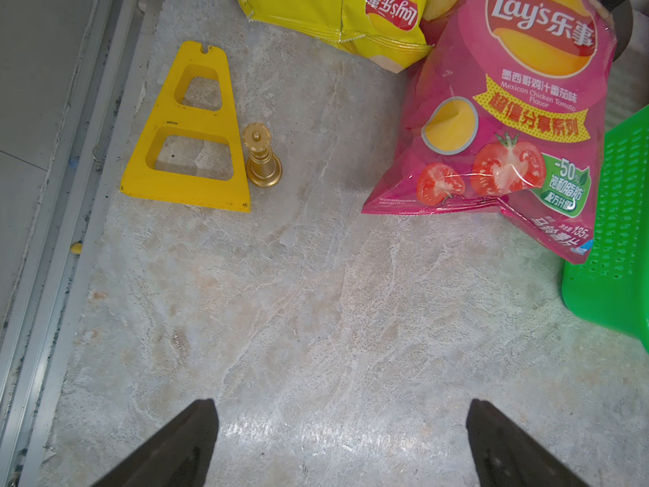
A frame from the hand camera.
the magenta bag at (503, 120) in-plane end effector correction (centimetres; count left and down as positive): (-11.6, -8.0)
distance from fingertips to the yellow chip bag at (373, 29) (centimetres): 25.1
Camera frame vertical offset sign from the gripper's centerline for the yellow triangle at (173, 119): up
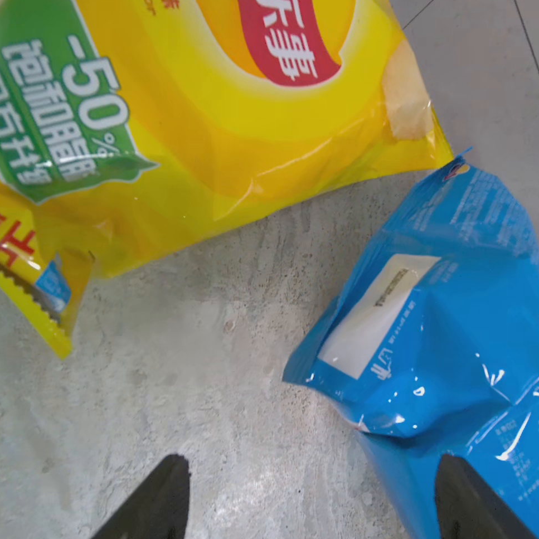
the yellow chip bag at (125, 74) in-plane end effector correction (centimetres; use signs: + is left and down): (5.4, -8.4)
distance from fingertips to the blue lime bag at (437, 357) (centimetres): 6.4
